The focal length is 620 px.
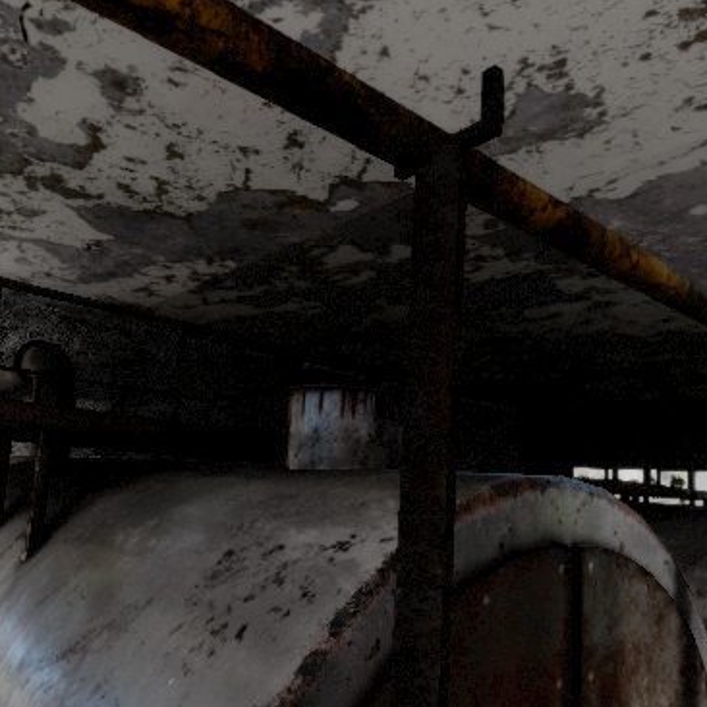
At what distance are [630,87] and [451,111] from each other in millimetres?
1363

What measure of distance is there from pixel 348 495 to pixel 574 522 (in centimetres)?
96

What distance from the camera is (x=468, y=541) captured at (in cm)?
221

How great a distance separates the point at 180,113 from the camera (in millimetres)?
5686

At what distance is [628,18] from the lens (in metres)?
4.65

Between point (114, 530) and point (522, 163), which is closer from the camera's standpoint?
point (114, 530)

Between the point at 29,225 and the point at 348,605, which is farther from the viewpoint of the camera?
the point at 29,225

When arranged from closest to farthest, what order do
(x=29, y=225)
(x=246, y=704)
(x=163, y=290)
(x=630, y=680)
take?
1. (x=246, y=704)
2. (x=630, y=680)
3. (x=29, y=225)
4. (x=163, y=290)

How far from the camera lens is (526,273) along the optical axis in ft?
31.2

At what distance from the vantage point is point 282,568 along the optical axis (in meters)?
2.13

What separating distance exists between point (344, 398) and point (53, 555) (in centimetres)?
190

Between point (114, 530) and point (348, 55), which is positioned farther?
point (348, 55)

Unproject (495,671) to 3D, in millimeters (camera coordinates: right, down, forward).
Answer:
(482, 1117, 2162)

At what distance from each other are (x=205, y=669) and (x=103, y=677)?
1.89 ft

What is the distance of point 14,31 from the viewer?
4.66m

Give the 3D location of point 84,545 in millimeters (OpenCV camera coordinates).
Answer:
(-1486, 1058, 3156)

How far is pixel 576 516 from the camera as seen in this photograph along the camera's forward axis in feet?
8.90

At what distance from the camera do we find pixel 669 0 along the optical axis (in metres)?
4.50

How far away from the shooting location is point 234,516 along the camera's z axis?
8.91 ft

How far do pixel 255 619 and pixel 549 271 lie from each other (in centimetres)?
831

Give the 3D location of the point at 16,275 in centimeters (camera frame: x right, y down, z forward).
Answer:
(-601, -137, 1039)

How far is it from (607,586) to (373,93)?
2.28 m

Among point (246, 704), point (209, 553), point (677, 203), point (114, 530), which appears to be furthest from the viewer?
point (677, 203)
